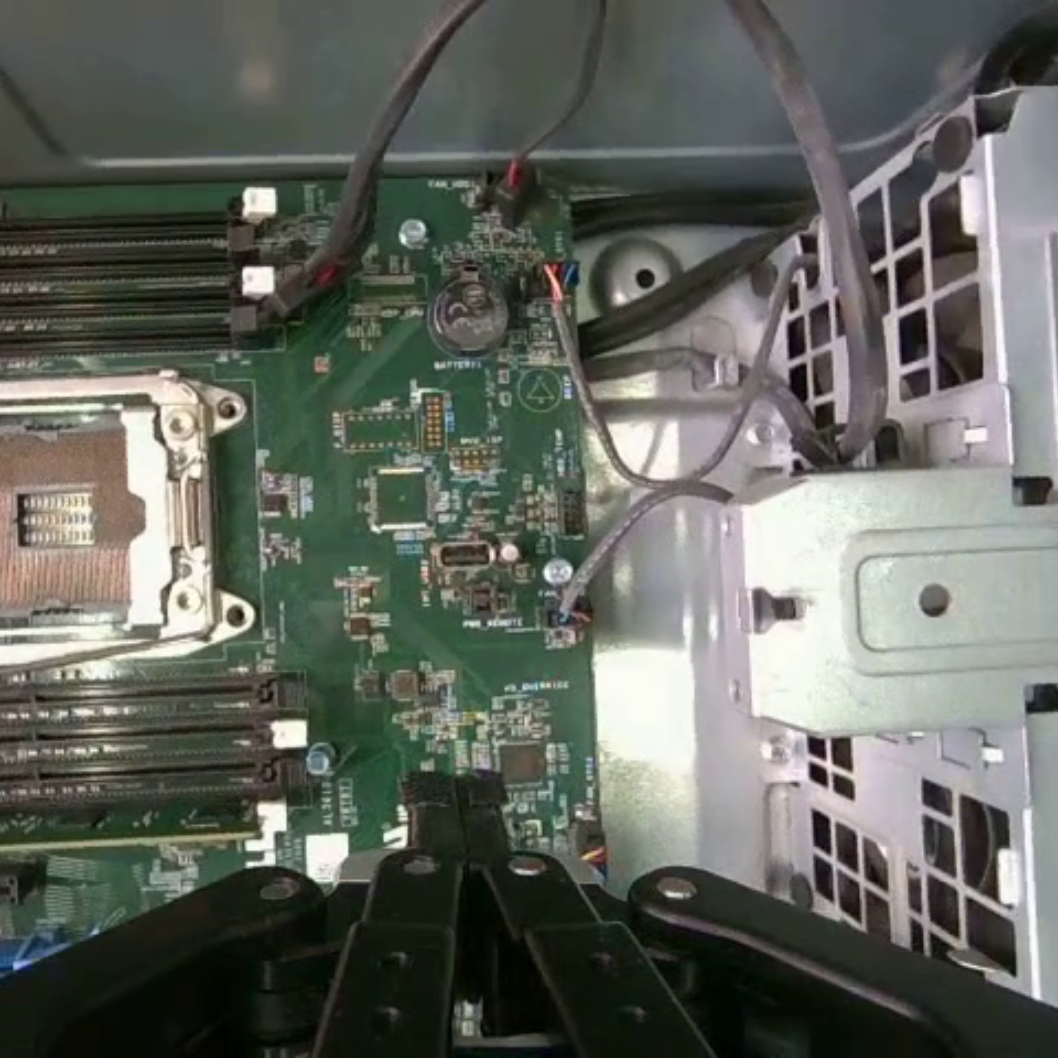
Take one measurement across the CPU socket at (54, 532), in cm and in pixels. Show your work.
Actual size ~ 7.4 cm
Endpoints: (48, 379), (60, 656)
Size in pixels = sqrt((60 - 48)**2 + (656 - 379)**2) = 277 px
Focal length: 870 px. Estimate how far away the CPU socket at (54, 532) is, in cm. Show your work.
Depth = focal length * actual size / size in pixels = 870 * 7.4 / 277 = 23.2 cm
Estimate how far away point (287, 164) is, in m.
0.23
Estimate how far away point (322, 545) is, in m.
0.24
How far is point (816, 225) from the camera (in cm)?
23.6
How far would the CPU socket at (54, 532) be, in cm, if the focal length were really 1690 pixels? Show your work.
Depth = focal length * actual size / size in pixels = 1690 * 7.4 / 277 = 45.1 cm
